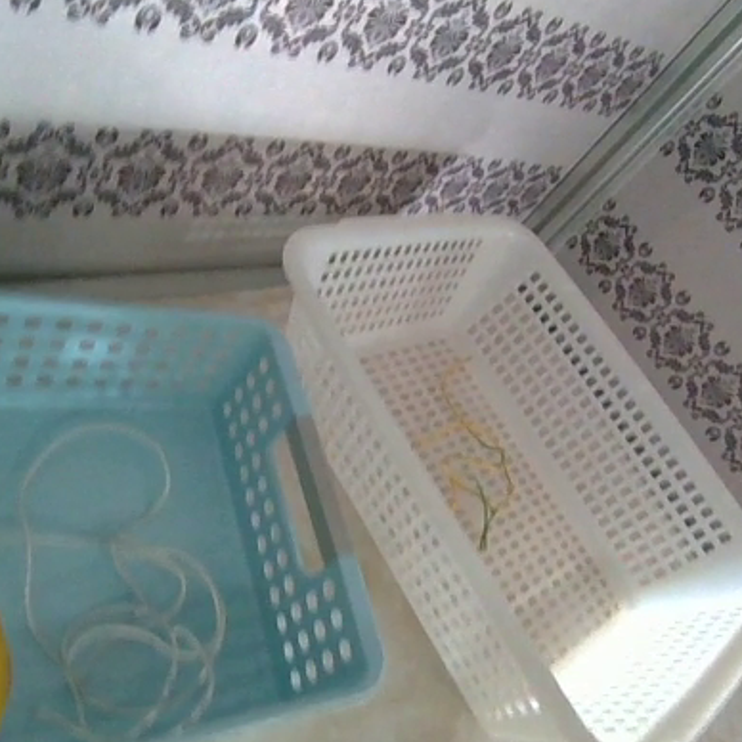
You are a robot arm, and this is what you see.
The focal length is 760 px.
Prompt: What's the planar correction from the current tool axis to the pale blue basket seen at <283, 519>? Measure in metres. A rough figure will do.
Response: 0.05 m left / 0.17 m down

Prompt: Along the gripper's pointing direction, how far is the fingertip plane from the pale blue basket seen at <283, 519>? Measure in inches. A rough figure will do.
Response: ~10 in

